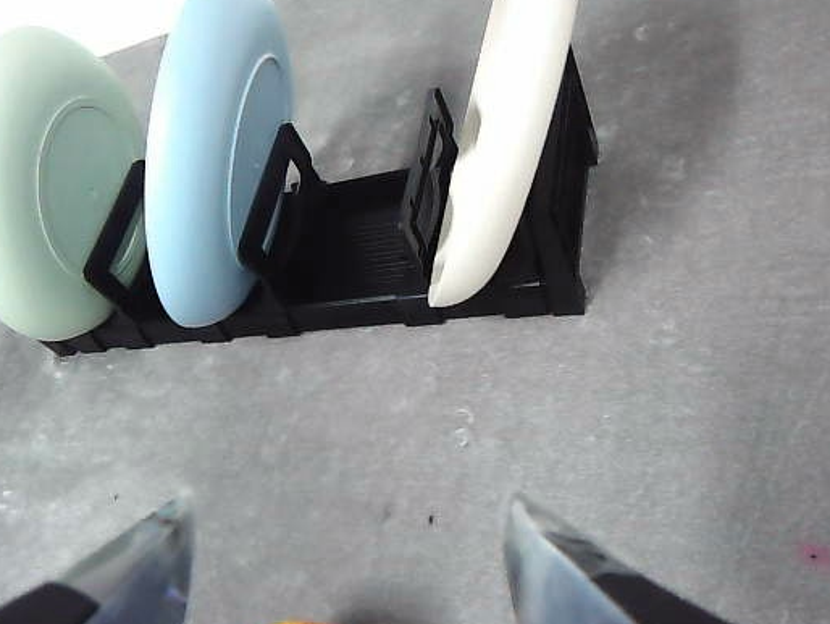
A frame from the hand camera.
Forward gap along the tool axis between gripper tips and the light blue plate seen at (222, 101)? Answer: About 25.1 centimeters.
on the wrist cam picture how far up or down is the light blue plate seen at (222, 101) from where the fingers aim Answer: 6.8 centimeters up.
In this picture, the light blue plate seen at (222, 101) is left of the gripper or right? Answer: Left.
how much further forward from the fingertips to the rack seen at (347, 262) Answer: About 34.9 centimeters.
